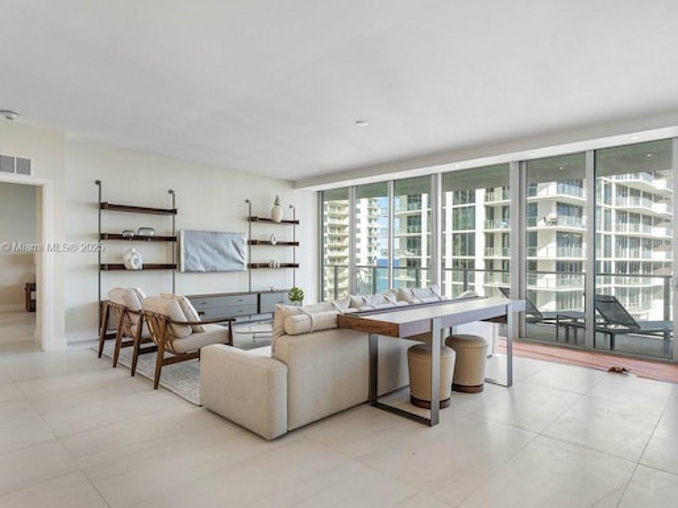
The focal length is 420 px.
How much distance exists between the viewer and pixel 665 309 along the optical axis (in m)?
4.79

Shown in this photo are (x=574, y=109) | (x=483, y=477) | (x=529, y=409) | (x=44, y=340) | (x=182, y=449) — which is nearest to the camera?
(x=483, y=477)

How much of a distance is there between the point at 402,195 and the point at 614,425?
521 centimetres

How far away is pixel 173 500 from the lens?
2.20 metres

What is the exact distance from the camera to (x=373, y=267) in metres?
8.14

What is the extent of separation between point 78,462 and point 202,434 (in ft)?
2.33

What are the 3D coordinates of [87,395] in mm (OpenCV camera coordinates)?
(-2174, 1227, 3806)

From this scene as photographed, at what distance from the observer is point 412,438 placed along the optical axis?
2838 millimetres

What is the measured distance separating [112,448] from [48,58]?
2.96 meters

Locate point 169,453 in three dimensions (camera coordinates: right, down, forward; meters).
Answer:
(-1.06, 1.25, 2.72)

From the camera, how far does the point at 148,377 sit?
4.32 meters

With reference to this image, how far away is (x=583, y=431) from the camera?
115 inches

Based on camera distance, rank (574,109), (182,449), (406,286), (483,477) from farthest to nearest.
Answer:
1. (406,286)
2. (574,109)
3. (182,449)
4. (483,477)

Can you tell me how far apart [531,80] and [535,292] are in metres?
3.30

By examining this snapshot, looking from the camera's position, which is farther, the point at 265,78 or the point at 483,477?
the point at 265,78

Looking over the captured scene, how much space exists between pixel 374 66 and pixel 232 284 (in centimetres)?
525

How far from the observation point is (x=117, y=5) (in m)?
2.66

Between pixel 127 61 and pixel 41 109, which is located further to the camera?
pixel 41 109

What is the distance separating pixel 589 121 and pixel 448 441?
3863mm

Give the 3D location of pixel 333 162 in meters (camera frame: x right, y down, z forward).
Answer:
(-0.07, -1.52, 6.97)

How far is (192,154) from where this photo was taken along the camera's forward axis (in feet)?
21.5

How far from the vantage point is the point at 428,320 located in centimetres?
307

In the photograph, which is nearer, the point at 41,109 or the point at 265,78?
the point at 265,78
